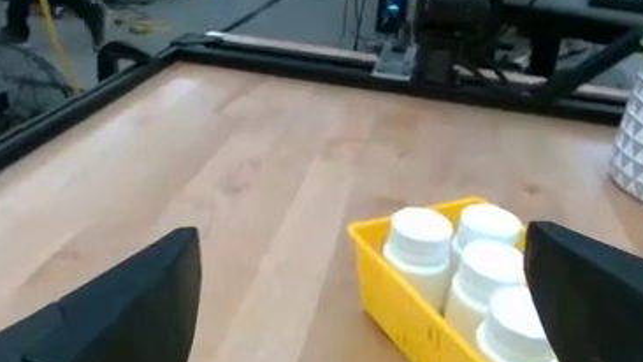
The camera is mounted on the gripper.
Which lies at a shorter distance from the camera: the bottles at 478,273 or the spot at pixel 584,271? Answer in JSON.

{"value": "spot at pixel 584,271"}

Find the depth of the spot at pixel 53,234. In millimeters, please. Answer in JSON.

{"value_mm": 438}

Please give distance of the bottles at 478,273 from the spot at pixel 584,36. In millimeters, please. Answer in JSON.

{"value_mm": 1038}

